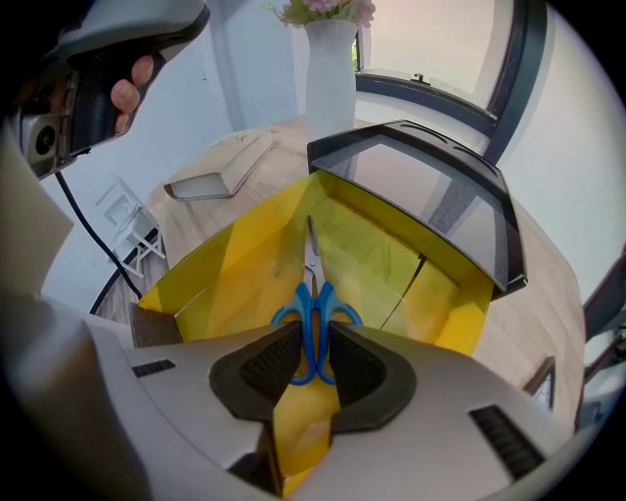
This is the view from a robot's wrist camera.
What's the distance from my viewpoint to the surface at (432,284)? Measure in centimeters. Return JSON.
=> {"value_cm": 11.8}
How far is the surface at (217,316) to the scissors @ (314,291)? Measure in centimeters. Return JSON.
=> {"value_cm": 9.6}
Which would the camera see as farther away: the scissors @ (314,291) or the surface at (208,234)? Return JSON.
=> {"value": "surface at (208,234)"}
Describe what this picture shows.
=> A gripper's jaws are at a pair of blue-handled scissors over an open yellow box on a wooden table, with a hand holding another device at the upper left.
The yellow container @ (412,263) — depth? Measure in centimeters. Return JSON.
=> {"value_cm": 13.1}
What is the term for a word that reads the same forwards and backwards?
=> A palindrome
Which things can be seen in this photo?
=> Scissors, an open yellow box with a dark-framed lid, a white vase of flowers, a book-like object, a table, a window, a white chair, a hand and gripper devices.
